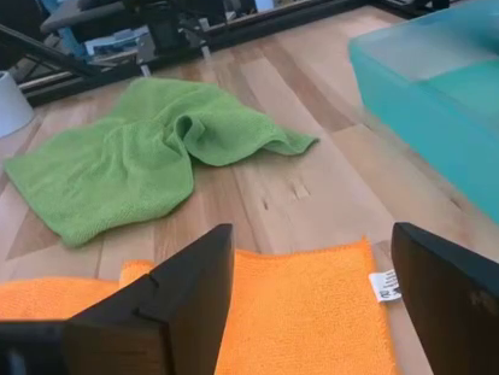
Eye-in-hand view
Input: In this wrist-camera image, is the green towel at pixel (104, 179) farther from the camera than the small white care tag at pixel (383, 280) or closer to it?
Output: farther
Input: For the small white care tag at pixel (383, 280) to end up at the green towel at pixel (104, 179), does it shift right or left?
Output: left
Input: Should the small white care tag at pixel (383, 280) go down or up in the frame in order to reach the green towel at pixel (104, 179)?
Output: up
